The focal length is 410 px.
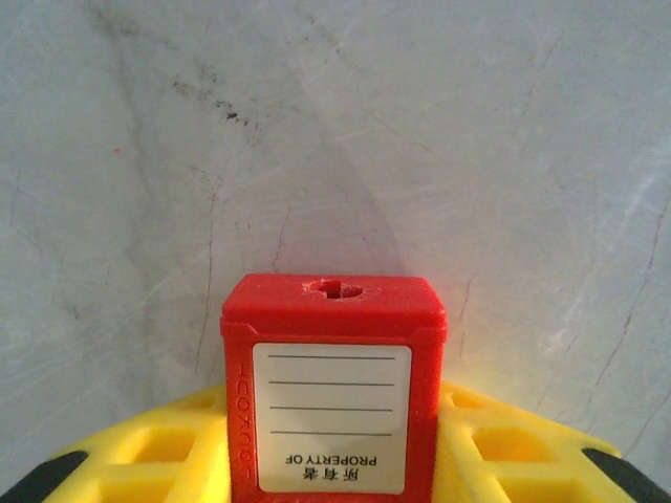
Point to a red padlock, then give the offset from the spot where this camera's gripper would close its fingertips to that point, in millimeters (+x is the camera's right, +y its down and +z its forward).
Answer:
[330, 398], offset (-1, -10, -21)

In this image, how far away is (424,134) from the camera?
83mm

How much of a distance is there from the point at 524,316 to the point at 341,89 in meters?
0.062

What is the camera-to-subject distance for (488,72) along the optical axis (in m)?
0.079

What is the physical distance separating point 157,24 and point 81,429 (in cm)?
9.7

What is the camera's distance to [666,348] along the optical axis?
88 mm

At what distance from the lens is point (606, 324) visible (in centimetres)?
8.8

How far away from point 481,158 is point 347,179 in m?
0.027

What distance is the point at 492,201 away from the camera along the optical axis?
0.084 m

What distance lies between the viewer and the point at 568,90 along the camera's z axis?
79 mm

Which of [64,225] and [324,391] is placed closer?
[324,391]

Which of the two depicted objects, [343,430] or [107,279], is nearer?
[343,430]

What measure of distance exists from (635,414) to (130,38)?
136 mm

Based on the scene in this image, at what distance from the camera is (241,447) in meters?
0.074

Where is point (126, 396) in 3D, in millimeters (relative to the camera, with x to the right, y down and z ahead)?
(-50, 35, 100)

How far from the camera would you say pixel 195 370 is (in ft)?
0.319

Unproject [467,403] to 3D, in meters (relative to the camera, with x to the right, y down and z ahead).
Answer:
(0.027, 0.030, 0.080)
